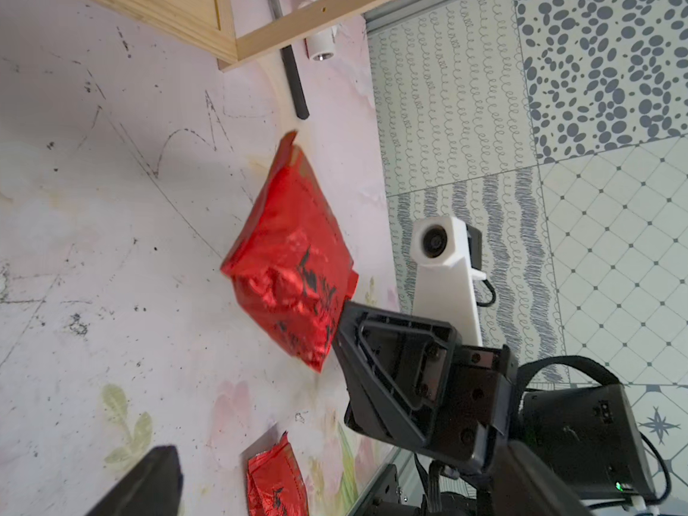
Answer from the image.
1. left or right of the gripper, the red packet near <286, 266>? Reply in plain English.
In the photo, the red packet near <286, 266> is found to the left of the gripper.
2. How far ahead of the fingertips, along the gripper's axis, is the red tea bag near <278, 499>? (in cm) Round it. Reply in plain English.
Projected onto the approach axis, the distance from the fingertips to the red tea bag near <278, 499> comes to 15 centimeters.
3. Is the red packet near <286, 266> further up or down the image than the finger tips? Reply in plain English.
The red packet near <286, 266> is further up in the image.
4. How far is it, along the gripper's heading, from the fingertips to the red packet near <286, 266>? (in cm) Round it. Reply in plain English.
Along the gripper's pointing direction, the red packet near <286, 266> lies ahead of the fingertips by 5 centimeters.
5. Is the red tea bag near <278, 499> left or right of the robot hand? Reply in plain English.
Relative to the gripper, the red tea bag near <278, 499> is on the left.
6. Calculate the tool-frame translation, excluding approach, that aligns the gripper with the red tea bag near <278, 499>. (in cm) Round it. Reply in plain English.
The alignment correction needed for the red tea bag near <278, 499> in the end effector's frame is 5 centimeters to the left and 25 centimeters down.
